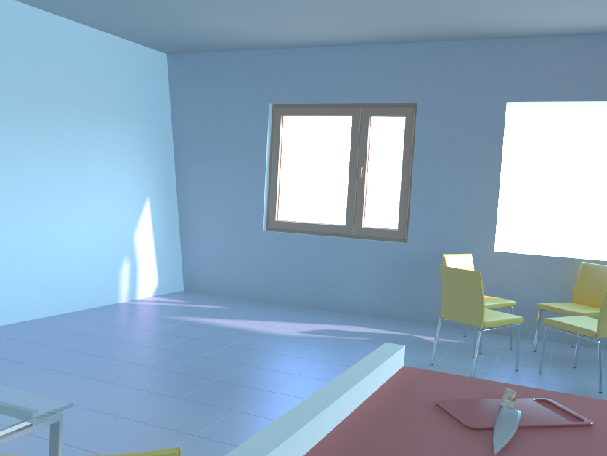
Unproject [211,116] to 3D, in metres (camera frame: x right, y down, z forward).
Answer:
(-0.95, -1.15, 6.65)

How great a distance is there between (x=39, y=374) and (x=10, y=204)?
1.66 metres

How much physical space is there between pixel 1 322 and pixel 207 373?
1.93m

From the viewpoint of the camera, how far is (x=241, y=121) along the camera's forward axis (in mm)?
6515

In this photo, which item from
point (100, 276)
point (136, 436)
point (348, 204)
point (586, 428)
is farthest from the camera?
point (348, 204)

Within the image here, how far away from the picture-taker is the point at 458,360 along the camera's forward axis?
182 inches

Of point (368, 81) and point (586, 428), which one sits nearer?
point (586, 428)

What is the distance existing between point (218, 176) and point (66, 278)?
195cm

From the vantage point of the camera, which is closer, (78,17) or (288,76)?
(78,17)

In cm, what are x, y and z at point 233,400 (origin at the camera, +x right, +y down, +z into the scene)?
(-38, 94, 347)

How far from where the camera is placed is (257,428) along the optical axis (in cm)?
310

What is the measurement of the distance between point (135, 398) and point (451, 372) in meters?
2.08

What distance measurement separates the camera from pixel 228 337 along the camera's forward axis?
16.1ft

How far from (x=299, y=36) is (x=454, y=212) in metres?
2.07

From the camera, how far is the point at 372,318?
5975mm

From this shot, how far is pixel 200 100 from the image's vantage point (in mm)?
6696

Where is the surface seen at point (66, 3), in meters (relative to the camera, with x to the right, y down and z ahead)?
(-1.85, -1.75, 5.01)

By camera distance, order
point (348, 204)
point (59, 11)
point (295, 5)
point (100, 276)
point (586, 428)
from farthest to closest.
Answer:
point (348, 204)
point (100, 276)
point (59, 11)
point (295, 5)
point (586, 428)

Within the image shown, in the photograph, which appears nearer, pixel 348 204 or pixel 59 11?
pixel 59 11

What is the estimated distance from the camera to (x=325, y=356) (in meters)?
4.50

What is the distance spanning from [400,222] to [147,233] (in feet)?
8.11

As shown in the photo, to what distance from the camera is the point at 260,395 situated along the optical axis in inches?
141

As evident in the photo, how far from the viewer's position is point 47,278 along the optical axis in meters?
5.18
